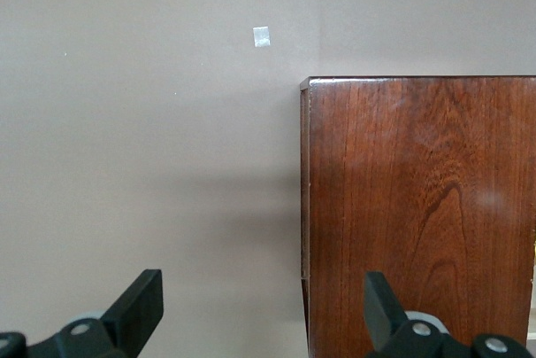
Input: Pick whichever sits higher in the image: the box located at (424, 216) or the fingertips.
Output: The box located at (424, 216) is higher in the image.
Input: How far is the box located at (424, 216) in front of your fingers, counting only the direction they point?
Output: Looks like 20.8 cm.
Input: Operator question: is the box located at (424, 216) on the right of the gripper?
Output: yes
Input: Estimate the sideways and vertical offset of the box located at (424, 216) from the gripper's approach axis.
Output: The gripper should go 16.2 cm to the right and 3.0 cm down.
